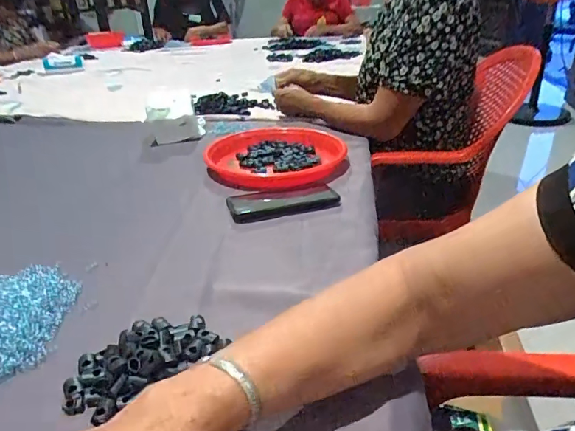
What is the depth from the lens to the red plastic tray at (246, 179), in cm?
79.4
